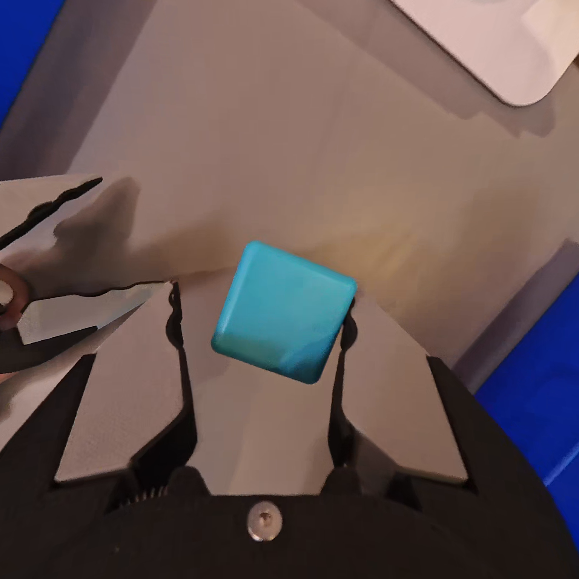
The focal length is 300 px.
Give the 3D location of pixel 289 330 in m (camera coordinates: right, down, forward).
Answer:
(-0.001, 0.015, 0.106)

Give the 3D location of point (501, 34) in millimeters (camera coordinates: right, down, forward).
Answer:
(169, -205, 284)

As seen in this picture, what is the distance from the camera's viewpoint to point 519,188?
299 mm

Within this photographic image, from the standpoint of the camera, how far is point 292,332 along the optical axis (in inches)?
4.19

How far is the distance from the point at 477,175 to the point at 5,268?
384 millimetres

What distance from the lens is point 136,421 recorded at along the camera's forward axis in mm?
64

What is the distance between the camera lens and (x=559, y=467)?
0.661 ft

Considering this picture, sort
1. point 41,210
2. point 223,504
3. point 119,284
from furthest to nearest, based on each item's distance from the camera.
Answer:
point 119,284 > point 41,210 > point 223,504

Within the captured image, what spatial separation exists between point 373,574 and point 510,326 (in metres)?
0.327

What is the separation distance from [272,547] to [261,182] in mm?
257

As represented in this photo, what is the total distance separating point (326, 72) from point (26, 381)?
0.370 metres

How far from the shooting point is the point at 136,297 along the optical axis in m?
0.215

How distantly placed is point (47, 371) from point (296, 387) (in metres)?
0.224

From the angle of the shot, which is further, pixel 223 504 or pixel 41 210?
pixel 41 210

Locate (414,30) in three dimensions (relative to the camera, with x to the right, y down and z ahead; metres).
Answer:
(0.098, -0.208, 0.278)

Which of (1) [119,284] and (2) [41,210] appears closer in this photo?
(2) [41,210]

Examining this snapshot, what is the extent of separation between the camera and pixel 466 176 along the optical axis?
0.956 ft

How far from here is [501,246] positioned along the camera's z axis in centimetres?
30.0

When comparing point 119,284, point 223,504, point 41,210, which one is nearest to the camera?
point 223,504

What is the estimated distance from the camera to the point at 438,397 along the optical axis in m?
0.078

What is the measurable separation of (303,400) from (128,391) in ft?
0.755

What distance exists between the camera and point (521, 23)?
286 mm
